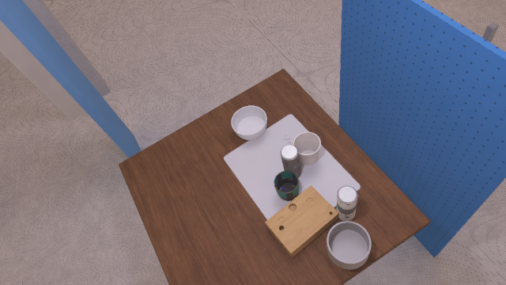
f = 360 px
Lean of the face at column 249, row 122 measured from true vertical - 90°
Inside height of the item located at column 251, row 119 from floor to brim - 4.5cm
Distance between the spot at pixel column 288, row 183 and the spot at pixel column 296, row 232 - 17.6cm
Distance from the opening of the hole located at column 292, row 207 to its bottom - 1.4cm
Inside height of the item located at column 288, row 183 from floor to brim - 6.5cm
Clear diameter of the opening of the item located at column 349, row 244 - 10.5cm
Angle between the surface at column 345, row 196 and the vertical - 89°
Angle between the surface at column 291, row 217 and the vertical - 90°
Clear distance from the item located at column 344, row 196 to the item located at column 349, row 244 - 2.1cm
